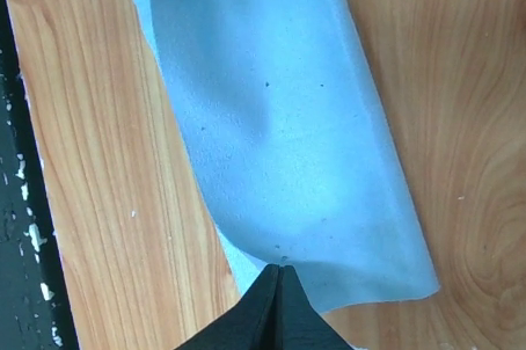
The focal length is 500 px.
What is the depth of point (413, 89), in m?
0.143
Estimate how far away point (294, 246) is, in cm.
16.2
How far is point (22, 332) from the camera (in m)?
0.213
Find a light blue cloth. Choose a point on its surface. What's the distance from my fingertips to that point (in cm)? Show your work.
Where the fingertips would meet: at (279, 278), depth ≈ 14.9 cm
Light blue cloth: at (240, 1), depth ≈ 15.0 cm
Forward = object depth - fingertip depth = 15.0 - 14.9 = 0.1 cm
Right of the fingertips ≈ -1.2 cm
Down from the fingertips ≈ -8.3 cm
Total distance = √(forward² + right² + down²) = √(0.1² + (-1.2)² + (-8.3)²) = 8.4 cm
